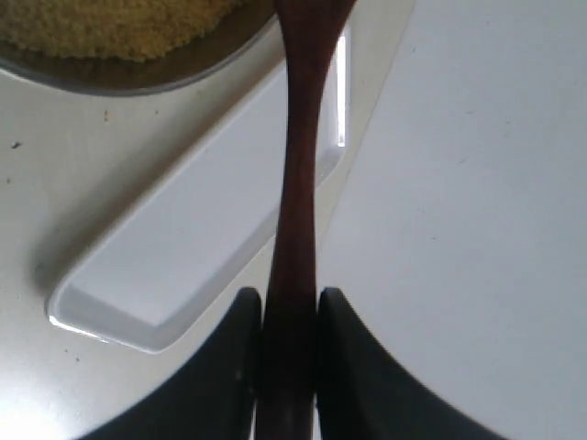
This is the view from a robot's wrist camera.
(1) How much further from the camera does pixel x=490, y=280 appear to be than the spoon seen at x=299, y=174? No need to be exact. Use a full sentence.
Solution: Seen from the camera, pixel x=490, y=280 lies further off than the spoon seen at x=299, y=174 by about 15 in.
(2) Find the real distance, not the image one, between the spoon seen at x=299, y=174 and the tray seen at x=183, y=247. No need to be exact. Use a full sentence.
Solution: The real-world distance between the spoon seen at x=299, y=174 and the tray seen at x=183, y=247 is approximately 10 in.
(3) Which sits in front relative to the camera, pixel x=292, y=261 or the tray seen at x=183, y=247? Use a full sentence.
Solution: Of the tray seen at x=183, y=247 and pixel x=292, y=261, the one nearer the lens is pixel x=292, y=261.
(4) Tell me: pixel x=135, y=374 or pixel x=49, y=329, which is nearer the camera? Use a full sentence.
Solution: Between pixel x=135, y=374 and pixel x=49, y=329, the one closer to the camera is pixel x=49, y=329.
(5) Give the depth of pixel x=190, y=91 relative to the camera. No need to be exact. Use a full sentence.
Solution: Pixel x=190, y=91 sits 10 in from the camera.
